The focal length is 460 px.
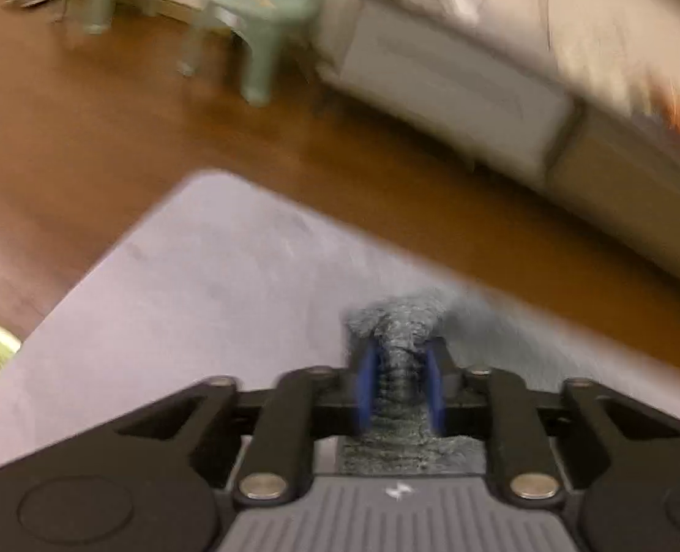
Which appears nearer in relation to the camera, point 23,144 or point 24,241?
point 24,241

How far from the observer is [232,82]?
1329mm

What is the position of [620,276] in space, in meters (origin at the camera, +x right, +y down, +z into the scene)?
(0.816, 0.011, 1.157)

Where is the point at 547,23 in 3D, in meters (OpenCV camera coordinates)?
(0.616, -0.773, 1.132)

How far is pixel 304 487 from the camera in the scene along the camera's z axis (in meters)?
0.065

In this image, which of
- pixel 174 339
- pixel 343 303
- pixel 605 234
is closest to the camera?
pixel 174 339

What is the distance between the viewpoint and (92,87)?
116.2 centimetres

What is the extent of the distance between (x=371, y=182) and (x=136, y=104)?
71.4cm

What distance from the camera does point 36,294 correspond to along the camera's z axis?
2.383 ft

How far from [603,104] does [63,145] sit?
135.8 centimetres

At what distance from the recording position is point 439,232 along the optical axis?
1078mm

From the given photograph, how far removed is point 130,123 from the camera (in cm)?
109.1

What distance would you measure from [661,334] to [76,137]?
167.4 cm

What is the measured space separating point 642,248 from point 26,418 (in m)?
1.412

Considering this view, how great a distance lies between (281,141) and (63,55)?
920 millimetres

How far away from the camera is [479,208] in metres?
1.182

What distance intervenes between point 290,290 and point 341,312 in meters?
0.032

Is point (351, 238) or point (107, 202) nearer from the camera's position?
point (351, 238)

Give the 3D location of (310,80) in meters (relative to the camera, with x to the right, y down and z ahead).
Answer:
(-0.111, -0.648, 1.425)

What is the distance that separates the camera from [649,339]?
1.010 metres

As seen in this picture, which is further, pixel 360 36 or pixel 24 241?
pixel 360 36

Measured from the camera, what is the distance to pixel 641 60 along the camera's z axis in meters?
1.086

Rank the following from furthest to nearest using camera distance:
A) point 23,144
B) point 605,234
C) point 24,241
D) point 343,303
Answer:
point 605,234
point 23,144
point 24,241
point 343,303
